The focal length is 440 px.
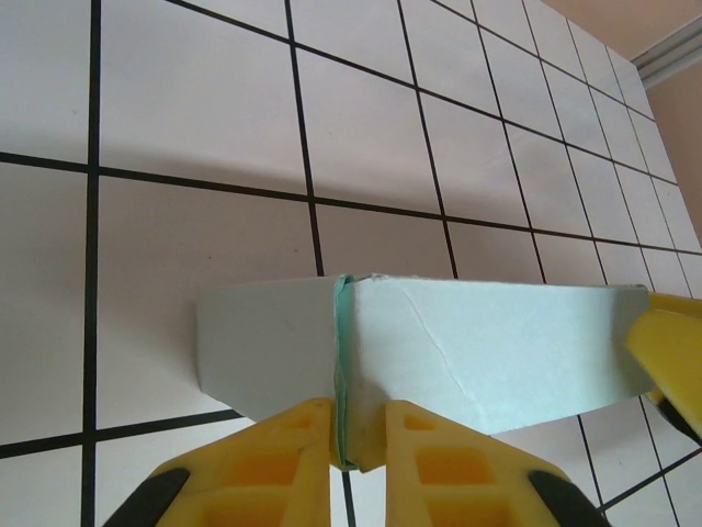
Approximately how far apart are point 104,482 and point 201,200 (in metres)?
0.114

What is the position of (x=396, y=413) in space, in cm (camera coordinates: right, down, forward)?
(0.9, 2.9, 8.4)

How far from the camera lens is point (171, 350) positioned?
6.63 inches

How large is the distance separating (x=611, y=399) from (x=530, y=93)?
349 mm

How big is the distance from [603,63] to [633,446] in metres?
0.478

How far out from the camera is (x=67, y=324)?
15.1 centimetres

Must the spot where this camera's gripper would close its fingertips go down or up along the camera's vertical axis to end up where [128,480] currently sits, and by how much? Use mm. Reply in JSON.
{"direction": "down", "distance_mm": 40}

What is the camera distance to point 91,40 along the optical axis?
0.186 metres

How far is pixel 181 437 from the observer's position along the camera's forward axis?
0.161 metres

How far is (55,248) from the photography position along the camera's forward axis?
0.156 meters

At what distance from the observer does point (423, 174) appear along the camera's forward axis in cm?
28.6

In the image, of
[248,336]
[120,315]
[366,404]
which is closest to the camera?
[366,404]

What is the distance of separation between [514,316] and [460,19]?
1.141 feet

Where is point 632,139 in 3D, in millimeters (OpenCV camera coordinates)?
(356, -158, 539)

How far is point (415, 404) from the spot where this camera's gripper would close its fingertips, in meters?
0.014

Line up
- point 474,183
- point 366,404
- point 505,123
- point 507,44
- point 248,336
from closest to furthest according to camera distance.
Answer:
point 366,404
point 248,336
point 474,183
point 505,123
point 507,44

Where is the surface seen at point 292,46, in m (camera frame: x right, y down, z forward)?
(-0.033, -0.128, 0.253)

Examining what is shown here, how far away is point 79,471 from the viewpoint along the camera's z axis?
14.1 centimetres

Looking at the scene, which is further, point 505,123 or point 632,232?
point 632,232

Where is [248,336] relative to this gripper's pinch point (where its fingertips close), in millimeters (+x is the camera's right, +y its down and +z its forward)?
(-32, -12, 40)

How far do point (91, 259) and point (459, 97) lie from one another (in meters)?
0.285

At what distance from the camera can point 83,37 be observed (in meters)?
0.184

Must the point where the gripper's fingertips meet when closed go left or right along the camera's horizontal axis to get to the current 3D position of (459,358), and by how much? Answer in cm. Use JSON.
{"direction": "right", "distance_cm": 2.6}

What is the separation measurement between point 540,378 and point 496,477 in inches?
2.69

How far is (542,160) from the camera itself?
1.266ft

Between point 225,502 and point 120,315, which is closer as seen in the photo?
point 225,502

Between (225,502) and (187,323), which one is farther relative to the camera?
(187,323)
